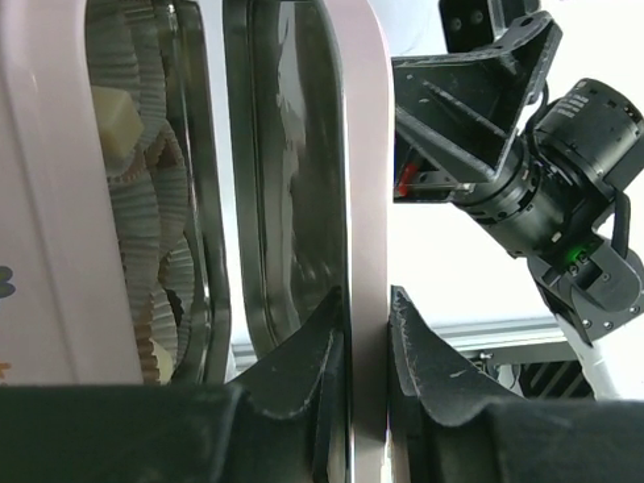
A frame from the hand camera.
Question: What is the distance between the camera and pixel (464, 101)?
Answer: about 0.237 m

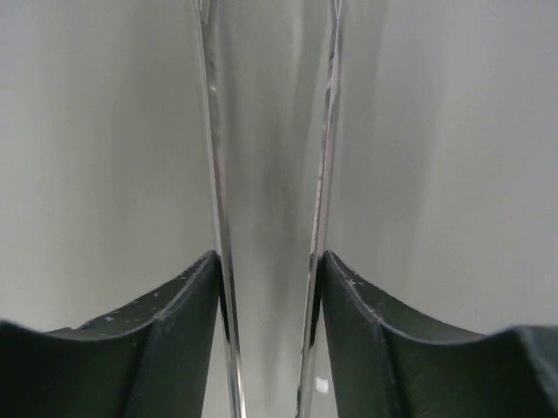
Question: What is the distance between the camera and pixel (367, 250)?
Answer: about 0.171 m

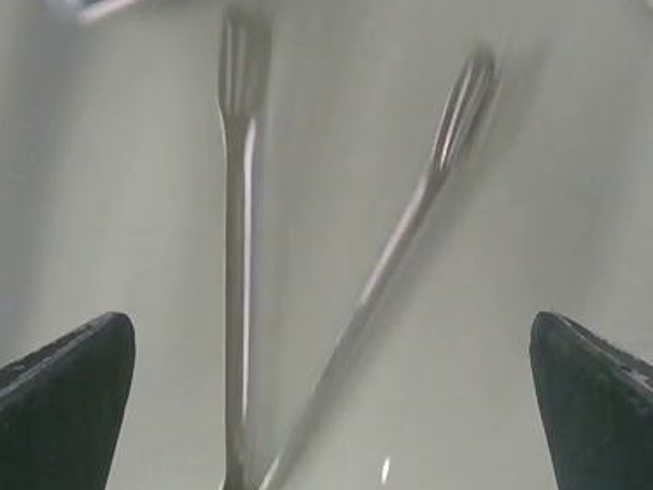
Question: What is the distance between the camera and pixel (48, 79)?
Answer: about 0.466 m

